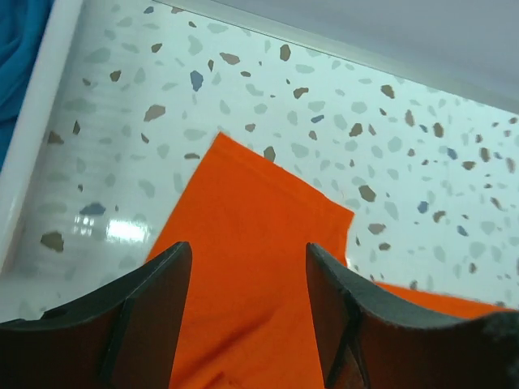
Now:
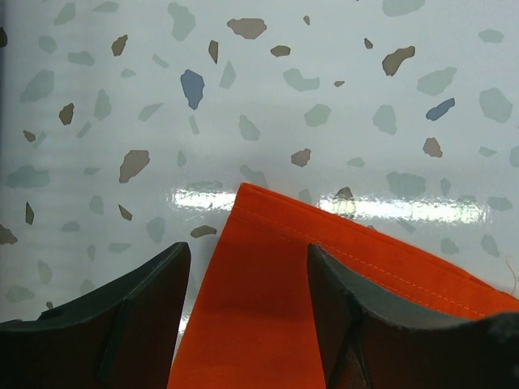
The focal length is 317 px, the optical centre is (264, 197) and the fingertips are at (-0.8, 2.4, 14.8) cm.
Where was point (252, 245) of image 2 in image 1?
[219, 168]
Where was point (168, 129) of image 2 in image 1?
[179, 98]
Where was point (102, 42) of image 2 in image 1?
[146, 43]
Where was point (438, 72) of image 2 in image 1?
[317, 102]
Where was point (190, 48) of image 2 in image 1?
[198, 60]
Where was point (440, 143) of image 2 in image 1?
[316, 134]
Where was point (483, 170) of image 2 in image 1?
[334, 149]
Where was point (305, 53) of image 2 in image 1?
[257, 78]
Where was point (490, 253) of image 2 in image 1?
[334, 188]
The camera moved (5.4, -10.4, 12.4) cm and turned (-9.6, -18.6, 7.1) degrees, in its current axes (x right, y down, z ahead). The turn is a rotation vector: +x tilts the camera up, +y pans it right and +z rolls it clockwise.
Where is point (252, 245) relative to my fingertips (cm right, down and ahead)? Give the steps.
Match in image 1: (219, 168)
Lens distortion: small
Without the rotation = (219, 168) rotated by (9.6, 18.6, -7.1) degrees = (316, 112)
Shift in y = 112 - 245 = -133 px
Pixels from centre = 112 - 197 = -85 px
Depth = (focal length * move down - pixels from centre * move ahead) / shift = (317 * (-10.4) - (-85) * 12.4) / (-133) = (-3296.8 - (-1054)) / (-133) = -2242.8 / (-133) = 16.9 cm
Right of the camera = (x - centre x) * depth / focal length = (252 - 264) * 16.9 / 317 = -0.6 cm
Down from the camera = (y - centre y) * depth / focal length = (245 - 197) * 16.9 / 317 = 2.6 cm
Offset = (right, down, depth) - fingertips = (-0.6, 2.6, 16.9) - (-0.8, 2.4, 14.8) = (0.2, 0.2, 2.1) cm
Would closing now pinch that exact spot? maybe
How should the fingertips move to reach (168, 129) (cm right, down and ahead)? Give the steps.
Match in image 1: (179, 98)
Lens distortion: small
Without the rotation = (179, 98) rotated by (9.6, 18.6, -7.1) degrees = (267, 47)
Shift in x = 267 - 168 = 99 px
Pixels from centre = 267 - 264 = 3 px
Depth = (focal length * move right - pixels from centre * move ahead) / shift = (317 * 5.4 - 3 * 12.4) / 99 = (1711.8 - 37.2) / 99 = 1674.6 / 99 = 16.9 cm
Right of the camera = (x - centre x) * depth / focal length = (168 - 264) * 16.9 / 317 = -5.1 cm
Down from the camera = (y - centre y) * depth / focal length = (129 - 197) * 16.9 / 317 = -3.6 cm
Offset = (right, down, depth) - fingertips = (-5.1, -3.6, 16.9) - (-0.8, 2.4, 14.8) = (-4.3, -6.0, 2.1) cm
Would closing now pinch that exact spot? no
